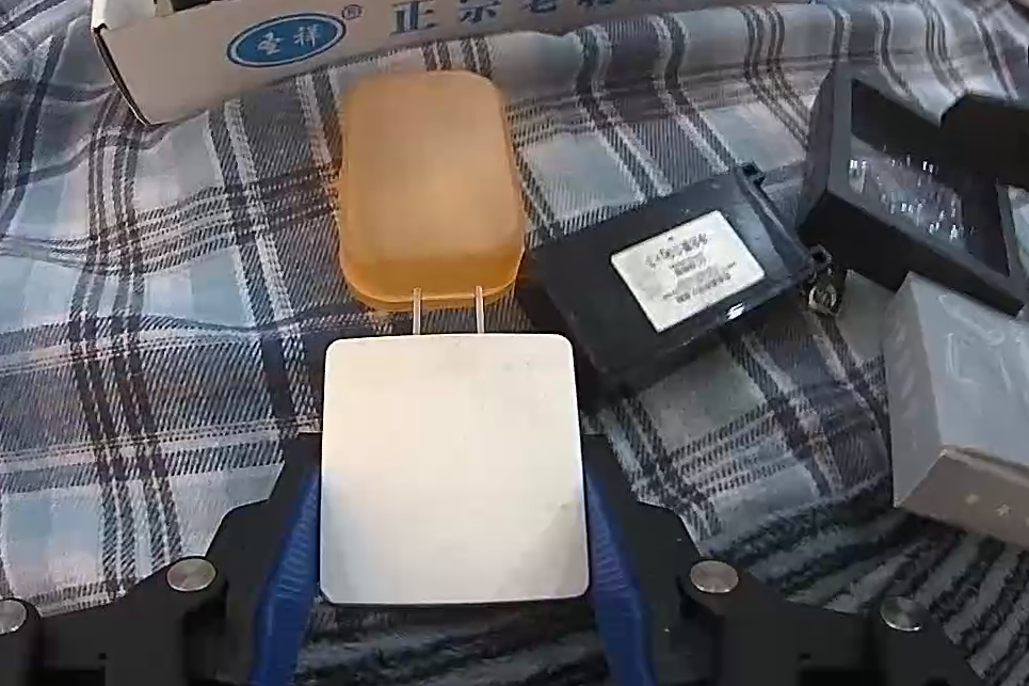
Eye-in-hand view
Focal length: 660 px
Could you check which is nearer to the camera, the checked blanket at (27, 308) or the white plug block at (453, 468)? The white plug block.
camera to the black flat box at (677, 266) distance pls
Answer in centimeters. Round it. 13 centimeters.
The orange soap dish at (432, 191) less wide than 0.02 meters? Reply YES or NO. NO.
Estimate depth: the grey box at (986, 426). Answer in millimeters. 92 millimeters.
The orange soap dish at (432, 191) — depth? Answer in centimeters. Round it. 14 centimeters.
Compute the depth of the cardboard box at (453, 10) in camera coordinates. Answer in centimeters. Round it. 17 centimeters.
